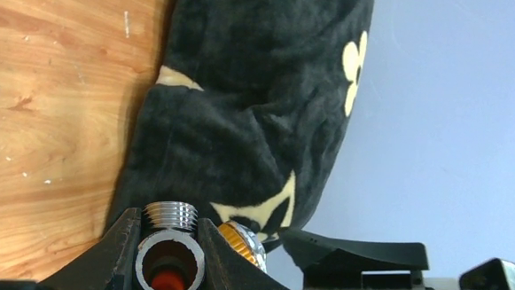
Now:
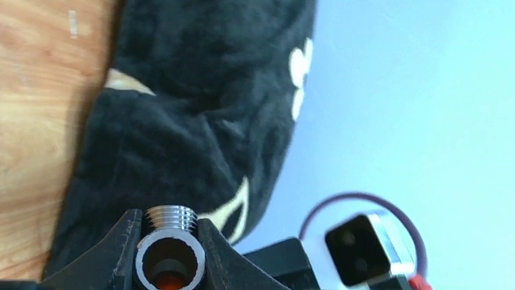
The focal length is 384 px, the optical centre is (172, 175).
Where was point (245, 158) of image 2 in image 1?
[293, 152]
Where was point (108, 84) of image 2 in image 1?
[159, 80]
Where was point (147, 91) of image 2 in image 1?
[196, 87]
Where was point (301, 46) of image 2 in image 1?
[356, 39]
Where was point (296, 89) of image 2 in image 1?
[349, 83]
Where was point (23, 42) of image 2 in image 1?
[81, 41]
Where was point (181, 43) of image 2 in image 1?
[230, 40]
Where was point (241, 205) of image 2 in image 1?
[287, 198]
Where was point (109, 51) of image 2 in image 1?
[160, 49]
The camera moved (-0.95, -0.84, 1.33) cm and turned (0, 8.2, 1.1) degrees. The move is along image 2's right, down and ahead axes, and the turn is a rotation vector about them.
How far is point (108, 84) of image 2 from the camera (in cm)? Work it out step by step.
Same point in image 1: (159, 80)
Lens distortion: small
With the camera's turn undone = (159, 80) rotated by (0, -8.2, -1.1) degrees = (101, 79)
Parallax in x = 101 − 108 = -7 px, too small to triangulate
Depth ≈ 42.3 cm
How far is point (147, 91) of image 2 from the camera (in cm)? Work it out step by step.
Same point in image 1: (196, 87)
Lens distortion: small
With the camera's turn undone = (196, 87) rotated by (0, -8.2, -1.1) degrees = (139, 87)
Parallax in x = 139 − 147 = -8 px, too small to triangulate
Depth ≈ 42.4 cm
